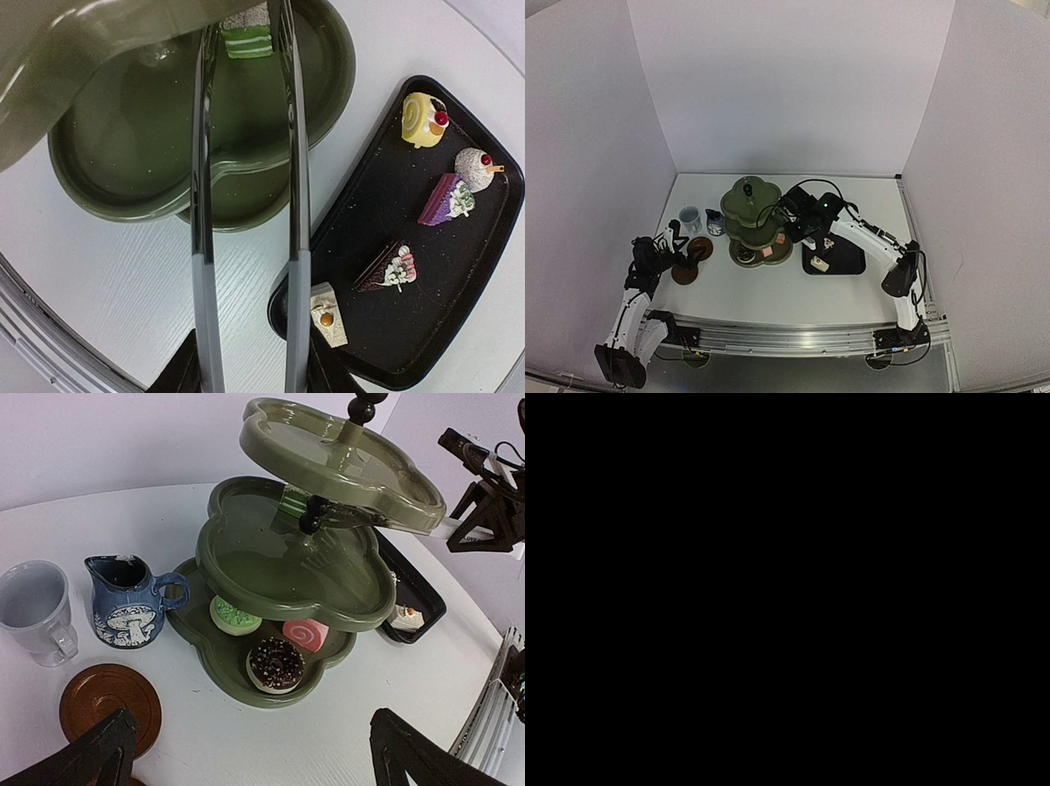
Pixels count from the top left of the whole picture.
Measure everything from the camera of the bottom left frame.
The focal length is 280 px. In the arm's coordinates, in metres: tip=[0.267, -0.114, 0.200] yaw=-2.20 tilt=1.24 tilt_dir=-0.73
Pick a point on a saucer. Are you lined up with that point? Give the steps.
Saucer: at (111, 700)
Where the gripper would land, going straight down: (197, 774)
Error right in the picture ≈ -0.099 m
Error up in the picture ≈ 0.061 m
Picture right, in the arm's axes = (cos(yaw), sin(yaw)) = (cos(-2.20), sin(-2.20)) = (-0.589, -0.808)
Picture up, in the arm's axes = (-sin(yaw), cos(yaw)) = (0.808, -0.589)
Move = error right · picture right + error up · picture up = -0.099 · (-0.589, -0.808) + 0.061 · (0.808, -0.589) = (0.108, 0.044) m
New position = tip + move = (0.267, -0.114) + (0.108, 0.044) = (0.375, -0.070) m
Distance to move = √(0.108² + 0.044²) = 0.117 m
Lined up (within 0.02 m)? 0.117 ≥ 0.02, so no
